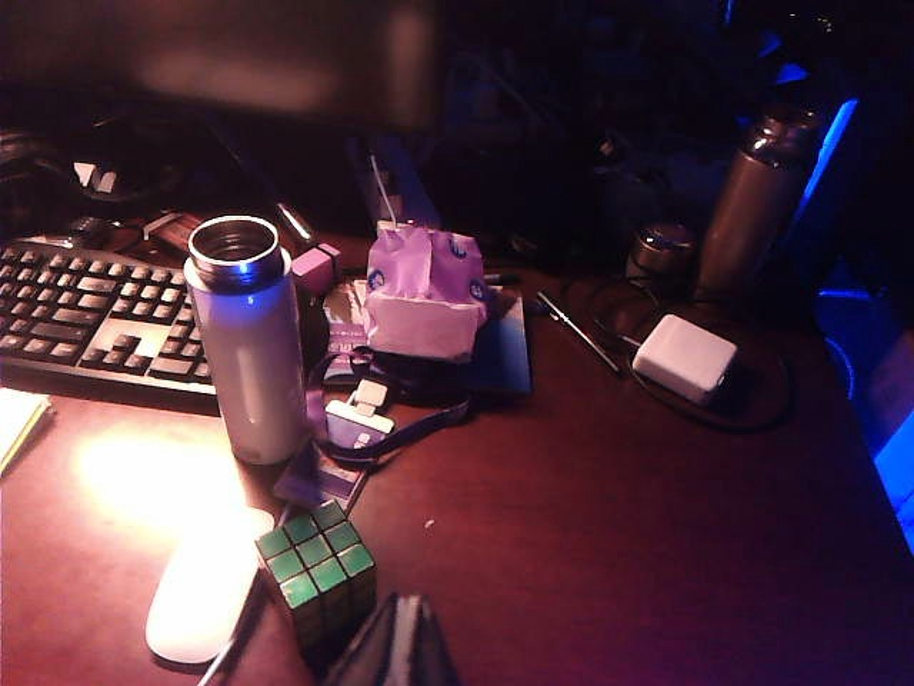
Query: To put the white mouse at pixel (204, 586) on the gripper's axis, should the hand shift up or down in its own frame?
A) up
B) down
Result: B)
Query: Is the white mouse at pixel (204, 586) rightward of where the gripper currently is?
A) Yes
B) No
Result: B)
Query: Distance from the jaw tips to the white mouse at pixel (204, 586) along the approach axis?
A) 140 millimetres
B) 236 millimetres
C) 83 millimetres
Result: B)
